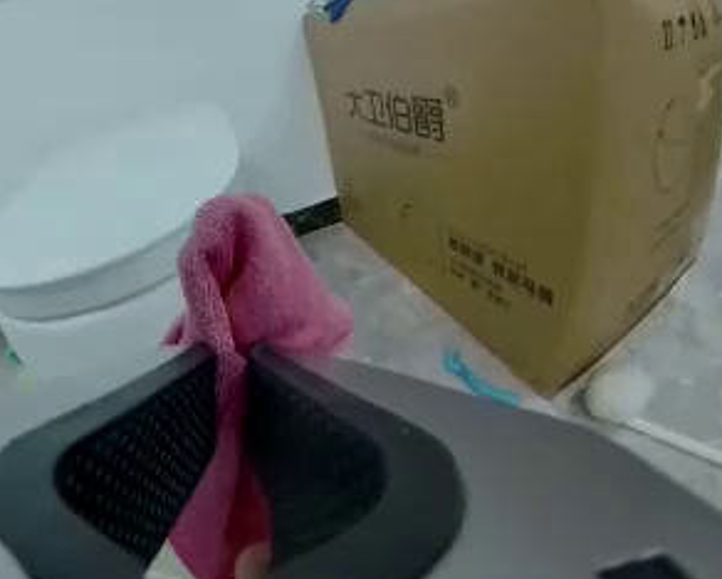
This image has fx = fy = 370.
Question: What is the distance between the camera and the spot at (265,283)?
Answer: That's 112 mm.

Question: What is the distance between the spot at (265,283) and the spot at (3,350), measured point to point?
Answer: Somewhere around 1137 mm.

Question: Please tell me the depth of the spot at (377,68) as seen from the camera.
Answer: Close to 633 mm.

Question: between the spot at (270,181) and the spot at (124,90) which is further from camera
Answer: It's the spot at (270,181).

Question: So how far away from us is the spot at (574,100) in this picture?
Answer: Close to 369 mm.

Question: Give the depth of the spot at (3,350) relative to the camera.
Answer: 753 mm.

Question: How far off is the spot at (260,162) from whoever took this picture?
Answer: About 958 mm.

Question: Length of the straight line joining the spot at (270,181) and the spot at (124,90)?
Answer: It comes to 476 mm.

